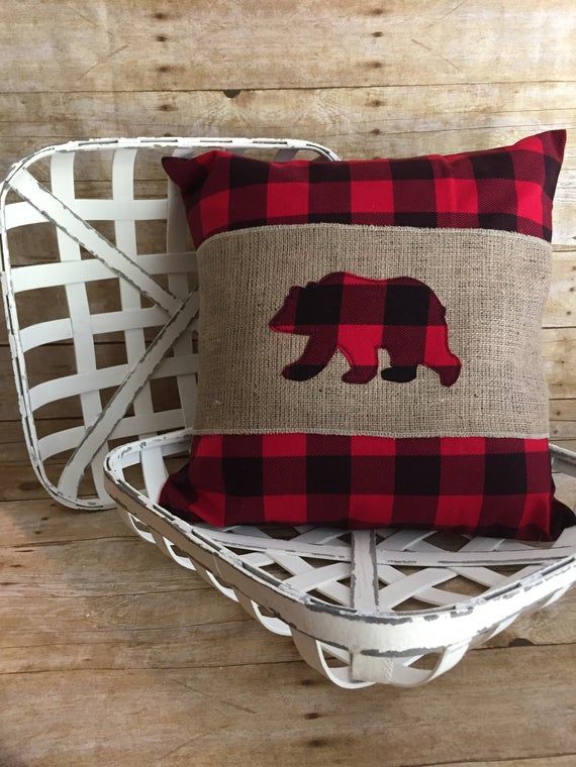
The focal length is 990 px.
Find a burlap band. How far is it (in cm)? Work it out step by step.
Location: (389, 409)
Endpoints: (201, 330), (538, 333)
Size in the image = √((538 − 201)² + (333 − 330)²) = 337 px
Physical size ≈ 38.5 cm
Distance = focal length × physical size ÷ size in the image = 990 × 38.5 ÷ 337 = 113.1 cm
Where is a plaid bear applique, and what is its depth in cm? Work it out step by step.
Location: (368, 328)
Endpoints: (275, 316), (447, 338)
Size in the image = √((447 − 275)² + (338 − 316)²) = 173 px
Physical size ≈ 19.7 cm
Distance = focal length × physical size ÷ size in the image = 990 × 19.7 ÷ 173 = 112.7 cm
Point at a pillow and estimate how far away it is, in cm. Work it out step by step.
Location: (372, 342)
Endpoints: (357, 527), (390, 160)
Size in the image = √((390 − 357)² + (527 − 160)²) = 368 px
Physical size ≈ 42.1 cm
Distance = focal length × physical size ÷ size in the image = 990 × 42.1 ÷ 368 = 113.3 cm
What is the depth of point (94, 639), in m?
1.110
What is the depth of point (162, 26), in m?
1.353
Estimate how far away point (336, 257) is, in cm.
112.8
